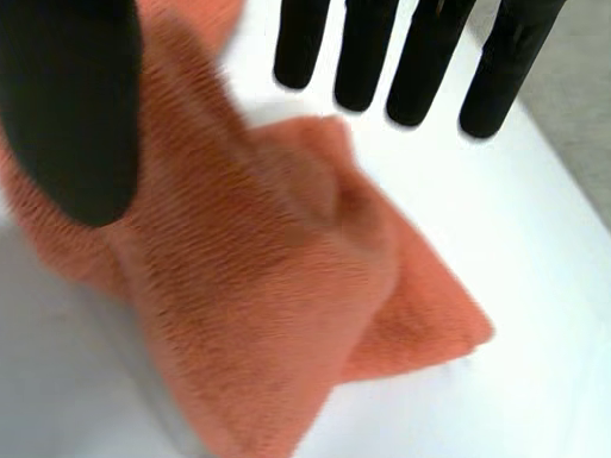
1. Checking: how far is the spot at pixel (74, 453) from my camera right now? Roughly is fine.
I'd estimate 14 centimetres.
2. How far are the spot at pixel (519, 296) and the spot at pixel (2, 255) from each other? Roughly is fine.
I'd say 32 centimetres.
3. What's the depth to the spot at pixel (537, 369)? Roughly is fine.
The spot at pixel (537, 369) sits about 32 centimetres away.
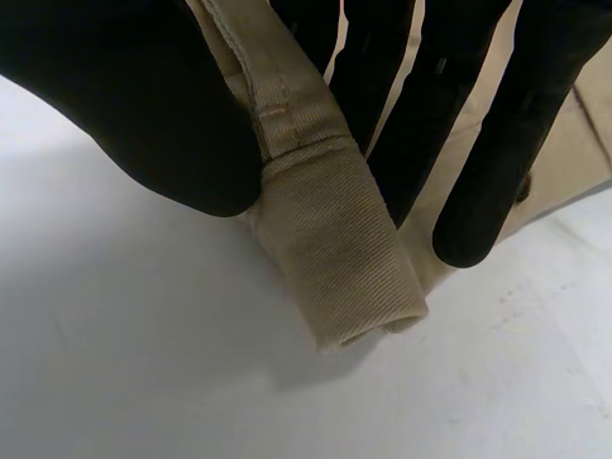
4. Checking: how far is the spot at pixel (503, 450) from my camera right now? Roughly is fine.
I'd estimate 15 centimetres.
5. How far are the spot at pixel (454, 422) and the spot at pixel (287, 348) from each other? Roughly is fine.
I'd say 6 centimetres.
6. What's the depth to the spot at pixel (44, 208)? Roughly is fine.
The spot at pixel (44, 208) sits about 12 centimetres away.
